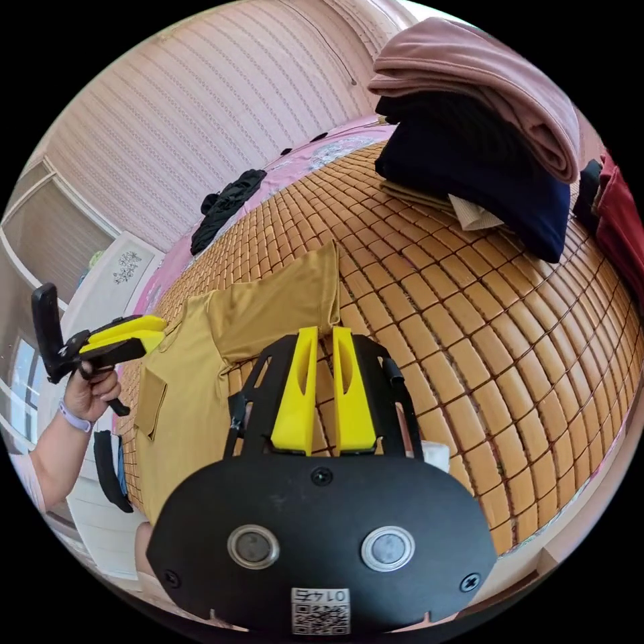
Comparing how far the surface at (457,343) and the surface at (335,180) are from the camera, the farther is the surface at (335,180).
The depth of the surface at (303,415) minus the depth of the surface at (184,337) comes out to -30.2 centimeters.
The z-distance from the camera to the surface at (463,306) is 14.3 centimeters.
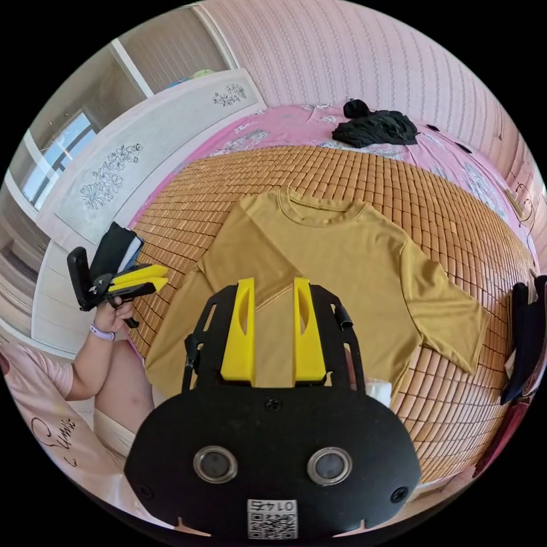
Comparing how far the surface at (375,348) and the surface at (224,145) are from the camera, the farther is the surface at (224,145).
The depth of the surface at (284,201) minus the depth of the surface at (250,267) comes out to 5.6 centimeters.
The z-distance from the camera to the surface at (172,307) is 32.1 centimeters.
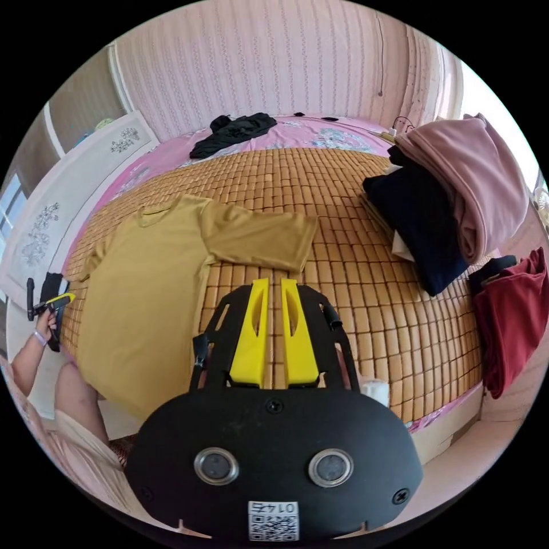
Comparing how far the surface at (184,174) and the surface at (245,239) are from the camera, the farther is the surface at (184,174).
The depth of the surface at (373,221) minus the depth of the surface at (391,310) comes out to 9.0 centimeters.
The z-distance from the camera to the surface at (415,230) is 20.2 centimeters.
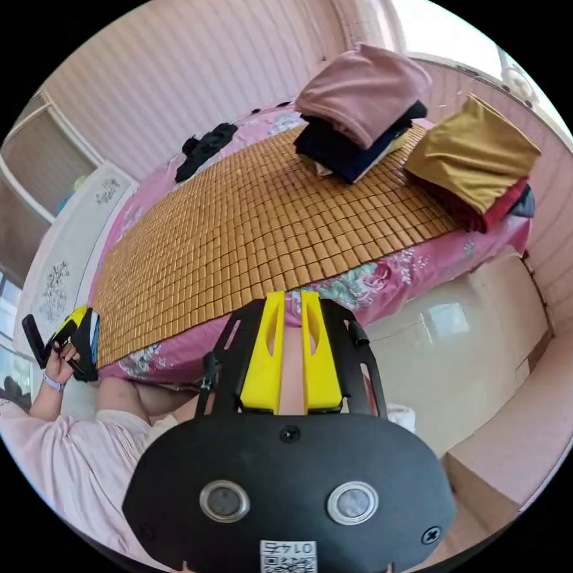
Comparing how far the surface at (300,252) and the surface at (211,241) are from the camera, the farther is the surface at (211,241).
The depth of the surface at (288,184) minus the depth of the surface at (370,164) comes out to 13.1 centimeters.
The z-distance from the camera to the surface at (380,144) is 33.9 centimeters.
